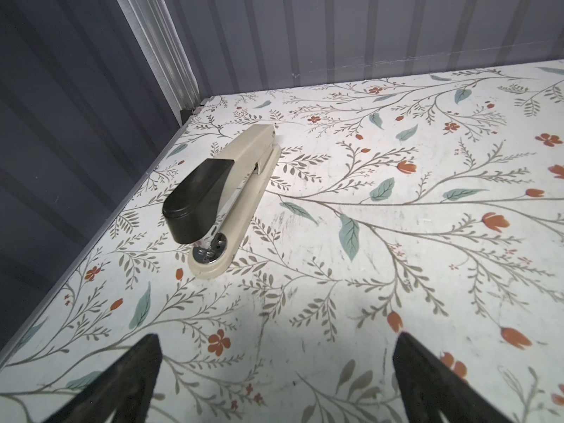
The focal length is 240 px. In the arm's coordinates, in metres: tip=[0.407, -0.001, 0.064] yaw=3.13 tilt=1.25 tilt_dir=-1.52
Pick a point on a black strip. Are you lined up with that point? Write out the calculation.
Black strip: at (2, 177)
Where the gripper would land, going straight down: (293, 376)
Offset right in the image ≈ -0.262 m
Offset up in the image ≈ 0.151 m
Image right, in the arm's axes = (cos(yaw), sin(yaw)) = (cos(3.13), sin(3.13)) = (-1.000, 0.012)
Image up, in the arm's axes = (-sin(yaw), cos(yaw)) = (-0.012, -1.000)
Move = offset right × image right + offset up × image up = -0.262 × (-1.000, 0.012) + 0.151 × (-0.012, -1.000) = (0.260, -0.154) m
New position = tip + move = (0.407, -0.001) + (0.260, -0.154) = (0.667, -0.155) m
Distance to move = √(0.260² + (-0.154)²) = 0.302 m
Lined up (within 0.02 m)? 0.302 ≥ 0.02, so no
